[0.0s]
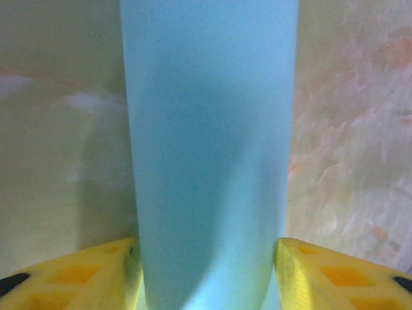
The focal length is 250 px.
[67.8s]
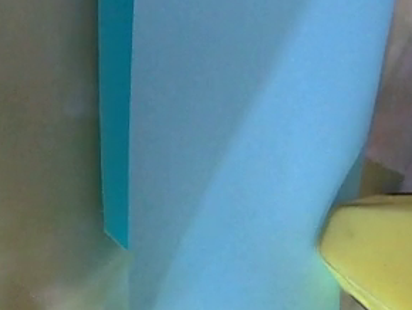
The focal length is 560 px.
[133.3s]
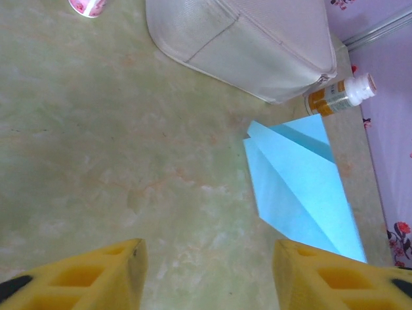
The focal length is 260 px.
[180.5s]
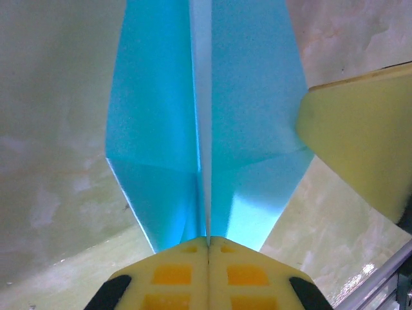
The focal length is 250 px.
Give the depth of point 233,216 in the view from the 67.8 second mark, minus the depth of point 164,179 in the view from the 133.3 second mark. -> -11.9 centimetres
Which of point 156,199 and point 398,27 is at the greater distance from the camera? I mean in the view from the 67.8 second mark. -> point 398,27
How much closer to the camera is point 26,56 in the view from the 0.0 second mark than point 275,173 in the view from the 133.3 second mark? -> 23.6 centimetres
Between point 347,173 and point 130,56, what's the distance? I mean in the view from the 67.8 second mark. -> 9.1 centimetres
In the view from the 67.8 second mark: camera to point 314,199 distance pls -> 15.2 centimetres
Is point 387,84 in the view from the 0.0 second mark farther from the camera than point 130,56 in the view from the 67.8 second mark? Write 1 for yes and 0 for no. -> 1
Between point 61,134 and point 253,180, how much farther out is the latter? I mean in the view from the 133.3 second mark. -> 13.2 centimetres
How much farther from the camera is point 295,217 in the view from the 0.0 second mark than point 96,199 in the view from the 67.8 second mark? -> 6.2 centimetres
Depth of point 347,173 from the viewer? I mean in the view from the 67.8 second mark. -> 16.3 centimetres
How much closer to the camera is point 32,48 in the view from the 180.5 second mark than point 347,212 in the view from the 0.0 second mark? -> 13.0 centimetres
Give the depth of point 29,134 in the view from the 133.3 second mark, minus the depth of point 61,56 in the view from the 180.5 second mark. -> 10.0 centimetres
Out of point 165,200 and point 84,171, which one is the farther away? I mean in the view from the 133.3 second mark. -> point 165,200
